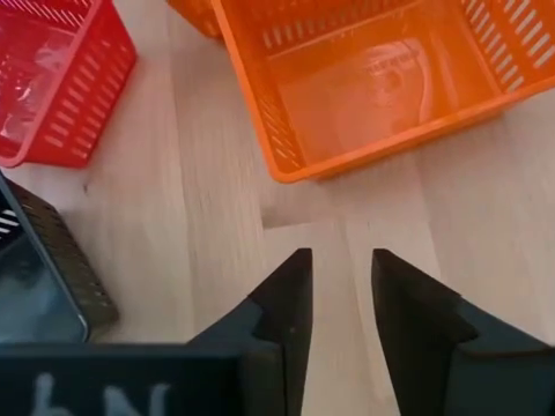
> Give the distance from the end effector fingertips to the black basket near column 24, row 295. Measure in cm.
21.8 cm
> In the robot's wrist image, does the tool tip move up or down to aim at the red basket near column 39, row 53?
up
> To line the hand up with the orange basket near column 371, row 74, how far left or right, and how far up or down? Measure in cm.
2.6 cm to the right, 5.2 cm up
> How far must I translate sideways so my jaws align with the red basket near column 39, row 53? Measure in cm.
19.2 cm to the left
> Is the orange basket near column 371, row 74 still farther away than 7 cm along the line the tool tip is pointing? Reply YES or NO.
YES
